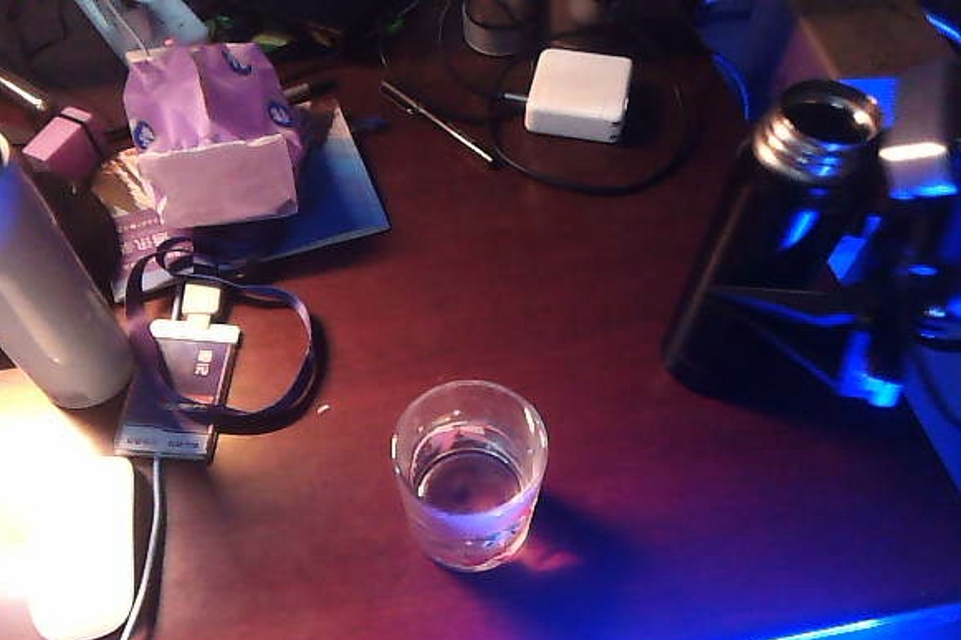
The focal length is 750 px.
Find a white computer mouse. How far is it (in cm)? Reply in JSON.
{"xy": [81, 556], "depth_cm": 44.2}
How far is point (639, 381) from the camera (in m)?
0.506
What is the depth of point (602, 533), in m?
0.452
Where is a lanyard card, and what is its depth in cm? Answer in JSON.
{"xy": [181, 384], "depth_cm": 50.4}
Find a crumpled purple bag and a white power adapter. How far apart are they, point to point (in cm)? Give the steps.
Crumpled purple bag: pixel (215, 124), depth ≈ 50.7 cm
White power adapter: pixel (574, 93), depth ≈ 61.0 cm
Gap in the image plane ≈ 26.7 cm
Depth gap = 61.0 - 50.7 = 10.3 cm
Distance = √(gap in the image plane² + depth gap²) = √(26.7² + 10.3²) = 28.6 cm
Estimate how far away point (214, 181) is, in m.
0.520
